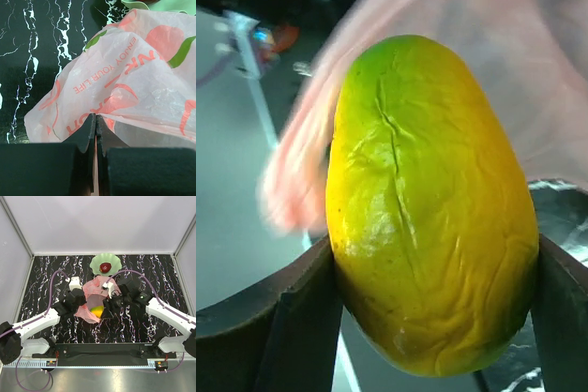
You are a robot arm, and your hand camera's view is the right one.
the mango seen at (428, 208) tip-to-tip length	9.9 cm
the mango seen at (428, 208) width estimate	5.7 cm
